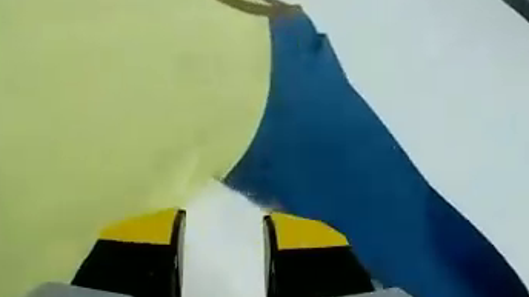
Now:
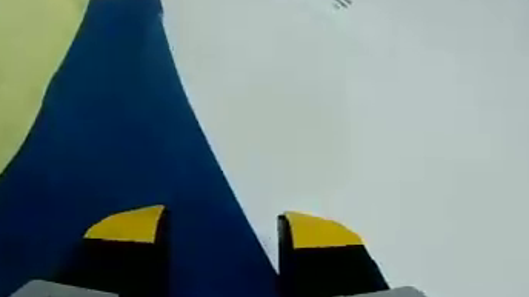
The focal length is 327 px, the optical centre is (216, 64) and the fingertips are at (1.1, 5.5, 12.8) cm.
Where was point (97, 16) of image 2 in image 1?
[279, 34]
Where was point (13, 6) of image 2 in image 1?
[205, 18]
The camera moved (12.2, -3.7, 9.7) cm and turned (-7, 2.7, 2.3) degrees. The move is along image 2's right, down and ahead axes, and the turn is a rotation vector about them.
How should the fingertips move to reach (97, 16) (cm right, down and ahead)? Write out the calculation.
Same point in image 1: (279, 34)
Lens distortion: small
With the camera's turn undone = (279, 34) rotated by (7, -2.7, -2.3) degrees = (262, -9)
Parallax in x = 262 − 97 = 165 px
Pixels from centre = 262 − 216 = 46 px
Depth = (focal length × move right − pixels from centre × move ahead) ÷ parallax = (327 × 12.2 − 46 × 9.7) ÷ 165 = (3989.4 − 446.2) ÷ 165 = 3543.2 ÷ 165 = 21.5 cm
Right of the camera ≈ -8.3 cm
Down from the camera ≈ -3.3 cm
From the fingertips = (right, down, depth) − fingertips = (-8.3, -3.3, 21.5) − (1.1, 5.5, 12.8) = (-9.4, -8.8, 8.7) cm
Between the fingers? no
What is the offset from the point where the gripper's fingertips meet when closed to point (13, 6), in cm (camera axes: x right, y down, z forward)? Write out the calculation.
Same point in image 1: (205, 18)
Lens distortion: too large to triangulate
Depth ≈ 20.4 cm
Right of the camera ≈ -15.0 cm
Down from the camera ≈ -4.2 cm
From the fingertips = (right, down, depth) − fingertips = (-15.0, -4.2, 20.4) − (1.1, 5.5, 12.8) = (-16.1, -9.7, 7.6) cm
Between the fingers? no
